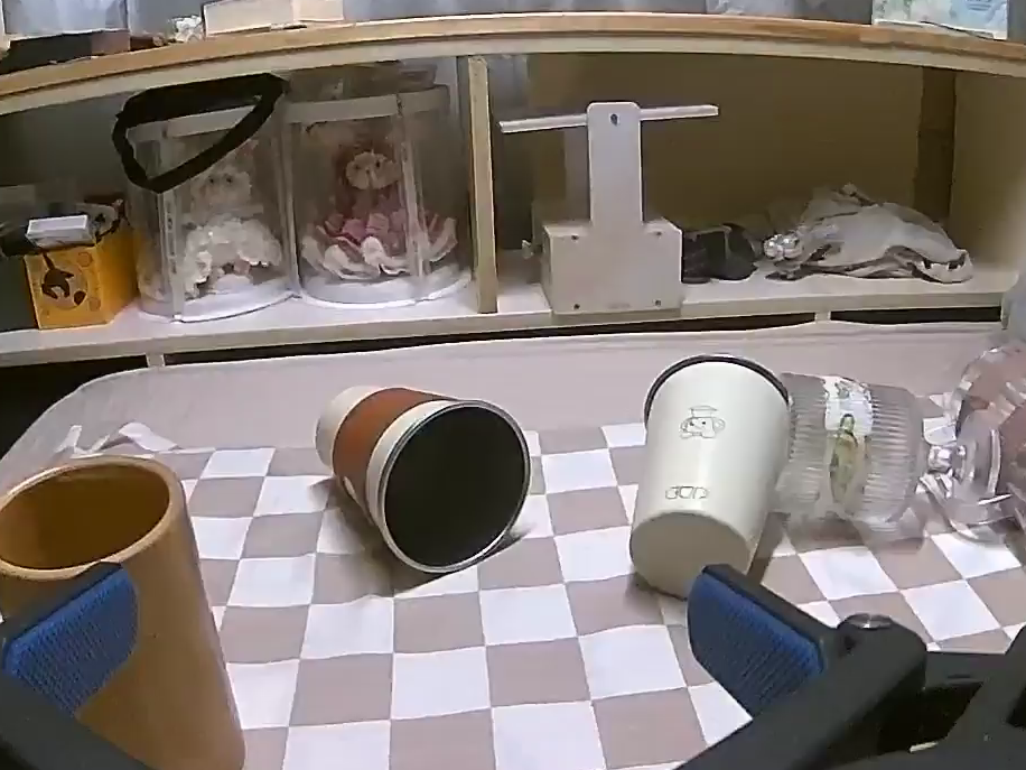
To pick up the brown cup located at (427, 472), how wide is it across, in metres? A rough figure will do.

0.08m

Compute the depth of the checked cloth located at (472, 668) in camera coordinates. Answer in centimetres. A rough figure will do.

34cm

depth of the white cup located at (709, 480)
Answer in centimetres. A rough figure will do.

35cm

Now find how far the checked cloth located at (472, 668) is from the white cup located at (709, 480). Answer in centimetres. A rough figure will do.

13cm

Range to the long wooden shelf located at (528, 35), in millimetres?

710mm

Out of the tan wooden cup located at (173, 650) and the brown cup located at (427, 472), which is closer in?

The tan wooden cup

